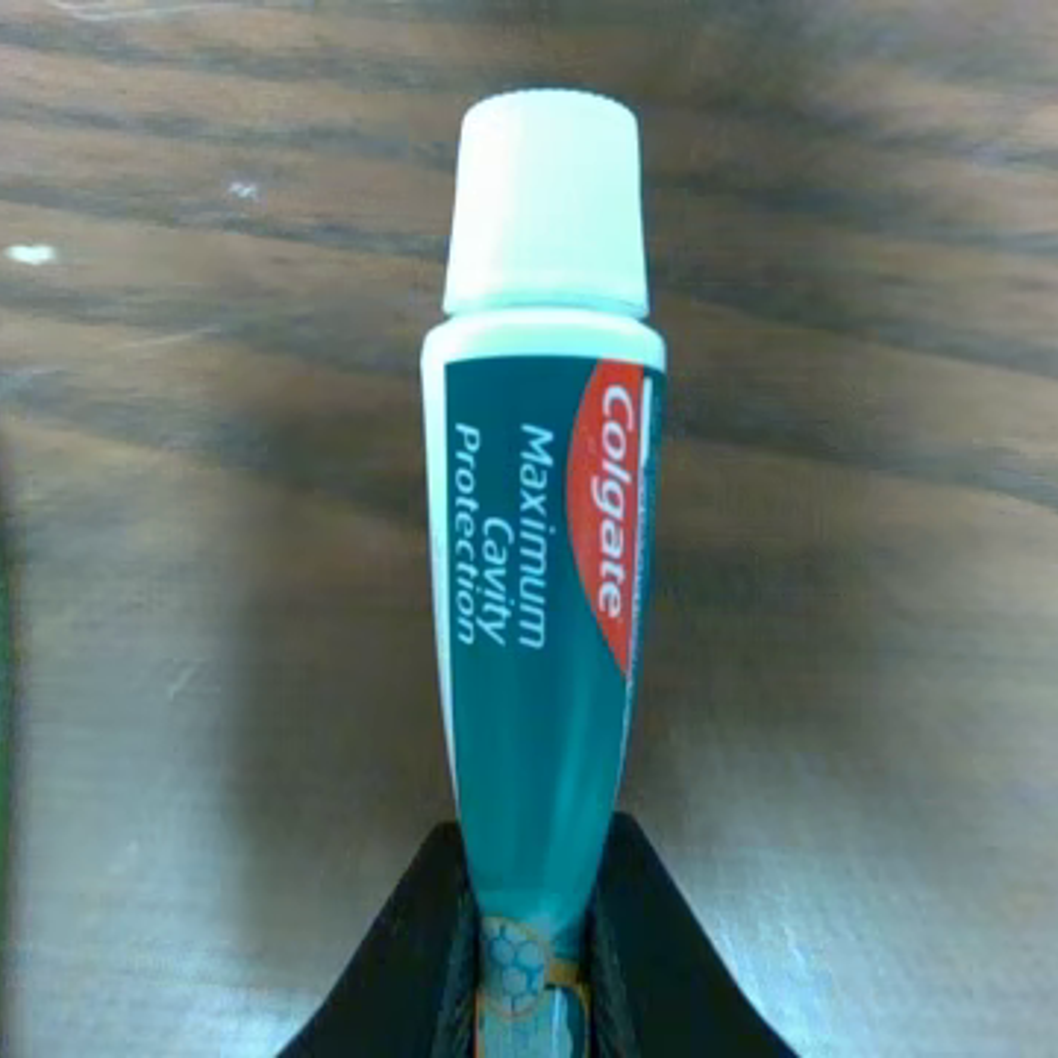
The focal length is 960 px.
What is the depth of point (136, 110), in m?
0.116
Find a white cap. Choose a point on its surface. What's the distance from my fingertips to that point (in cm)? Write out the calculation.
Where the fingertips would meet: pixel (501, 869), depth ~ 9.5 cm
White cap: pixel (545, 224), depth ~ 8.1 cm
Forward = object depth - fingertip depth = 8.1 - 9.5 = -1.4 cm
Right of the fingertips ~ 0.4 cm
Down from the fingertips ~ -6.0 cm
Total distance = sqrt(forward**2 + right**2 + down**2) = sqrt((-1.4)**2 + 0.4**2 + (-6.0)**2) = 6.2 cm
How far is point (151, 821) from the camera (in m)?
0.116
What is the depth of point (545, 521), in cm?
7.7
